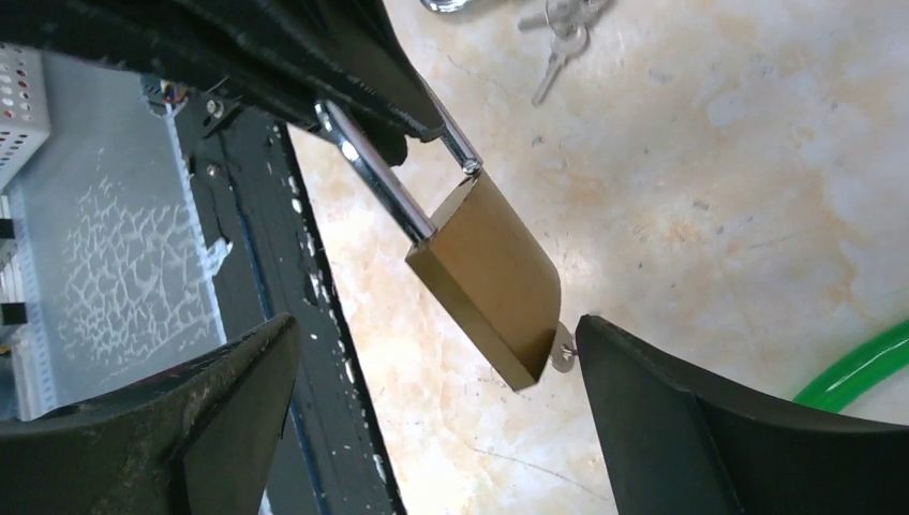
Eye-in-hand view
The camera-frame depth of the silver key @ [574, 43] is 23 centimeters.
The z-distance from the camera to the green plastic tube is 17 centimeters.
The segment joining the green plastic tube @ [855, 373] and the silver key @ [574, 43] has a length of 18 centimeters.
